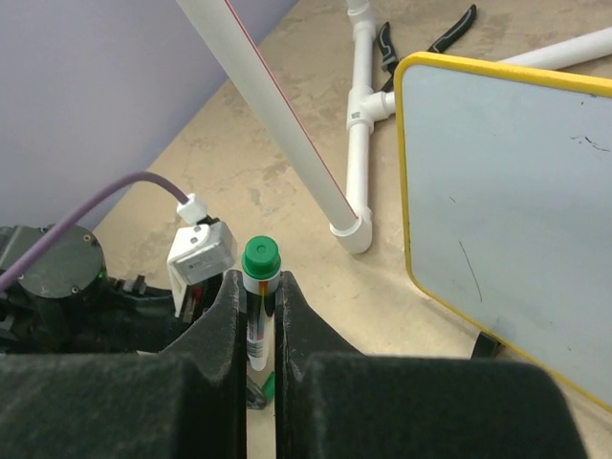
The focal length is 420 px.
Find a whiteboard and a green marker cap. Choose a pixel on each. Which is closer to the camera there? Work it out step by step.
Whiteboard: at (534, 158), depth ≈ 20.8 cm
Green marker cap: at (260, 257), depth ≈ 11.0 cm
Comparison: 11.0 < 20.8
Closer: green marker cap
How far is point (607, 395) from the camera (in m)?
0.26
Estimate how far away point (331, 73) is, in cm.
63.7
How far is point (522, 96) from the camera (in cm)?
19.5
